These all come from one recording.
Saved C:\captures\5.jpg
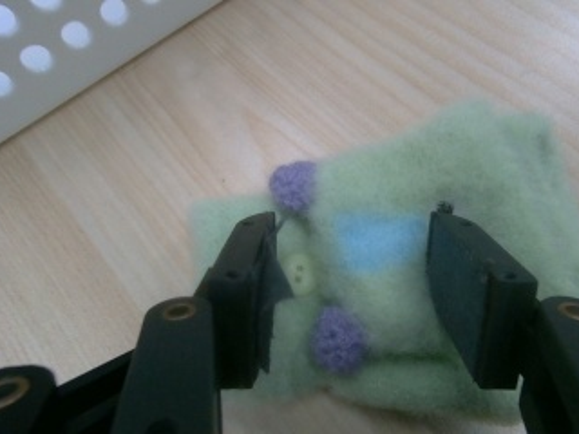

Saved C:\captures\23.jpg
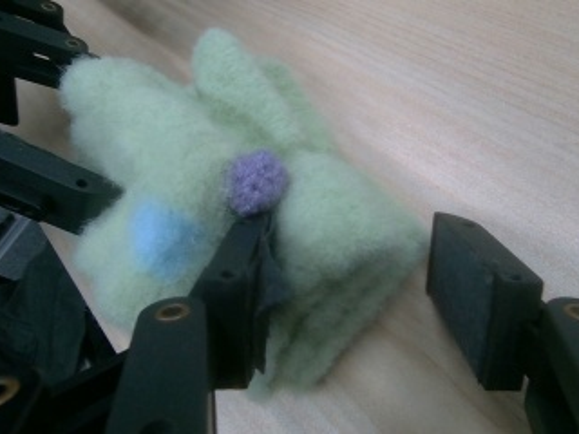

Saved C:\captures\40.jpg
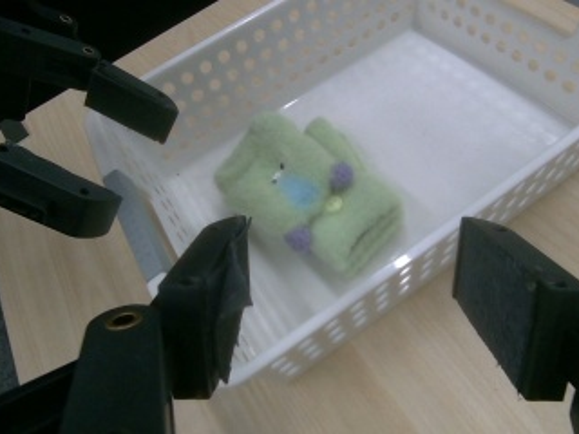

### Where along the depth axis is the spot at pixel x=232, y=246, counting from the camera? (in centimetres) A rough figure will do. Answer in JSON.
{"result_cm": 9}

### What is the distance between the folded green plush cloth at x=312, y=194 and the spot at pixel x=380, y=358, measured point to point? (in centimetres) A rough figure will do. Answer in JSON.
{"result_cm": 10}

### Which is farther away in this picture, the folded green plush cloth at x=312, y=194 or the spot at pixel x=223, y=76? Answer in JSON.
{"result": "spot at pixel x=223, y=76"}

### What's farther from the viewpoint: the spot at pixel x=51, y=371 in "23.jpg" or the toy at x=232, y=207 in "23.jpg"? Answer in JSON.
{"result": "spot at pixel x=51, y=371 in \"23.jpg\""}

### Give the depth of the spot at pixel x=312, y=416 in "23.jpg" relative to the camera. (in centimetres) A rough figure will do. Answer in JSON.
{"result_cm": 11}

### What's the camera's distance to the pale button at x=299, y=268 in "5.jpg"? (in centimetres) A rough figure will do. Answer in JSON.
{"result_cm": 10}

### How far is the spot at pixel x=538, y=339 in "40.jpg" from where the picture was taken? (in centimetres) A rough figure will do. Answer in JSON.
{"result_cm": 7}

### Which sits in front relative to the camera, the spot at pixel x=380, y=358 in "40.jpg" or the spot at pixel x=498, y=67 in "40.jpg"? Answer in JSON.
{"result": "spot at pixel x=380, y=358 in \"40.jpg\""}

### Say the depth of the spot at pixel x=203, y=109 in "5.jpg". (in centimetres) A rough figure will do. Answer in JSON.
{"result_cm": 15}

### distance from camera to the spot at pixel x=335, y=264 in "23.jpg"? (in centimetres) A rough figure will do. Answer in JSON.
{"result_cm": 9}

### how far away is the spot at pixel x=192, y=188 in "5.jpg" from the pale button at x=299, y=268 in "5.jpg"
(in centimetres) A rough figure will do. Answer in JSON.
{"result_cm": 6}

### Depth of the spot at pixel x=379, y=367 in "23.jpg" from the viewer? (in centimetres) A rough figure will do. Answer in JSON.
{"result_cm": 11}

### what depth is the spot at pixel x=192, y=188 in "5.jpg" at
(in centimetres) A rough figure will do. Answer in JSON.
{"result_cm": 14}

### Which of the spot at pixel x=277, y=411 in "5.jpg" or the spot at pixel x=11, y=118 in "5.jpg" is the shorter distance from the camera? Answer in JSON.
{"result": "spot at pixel x=277, y=411 in \"5.jpg\""}

